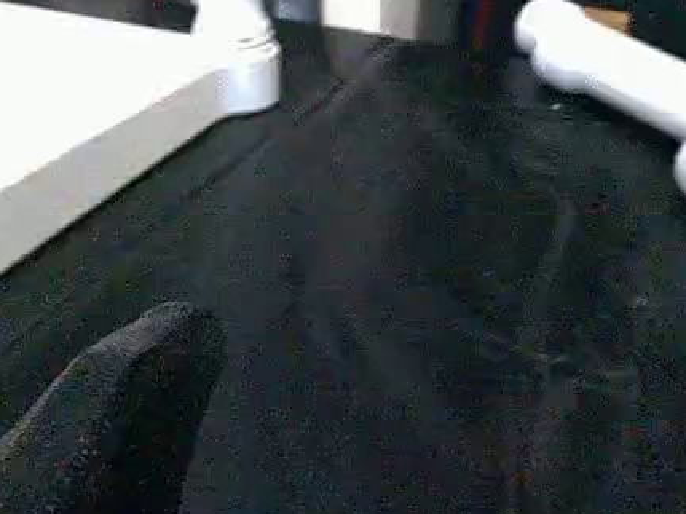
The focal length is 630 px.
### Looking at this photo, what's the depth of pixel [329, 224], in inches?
13.7

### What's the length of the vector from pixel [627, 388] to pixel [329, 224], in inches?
6.8

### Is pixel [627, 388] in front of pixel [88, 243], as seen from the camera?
yes

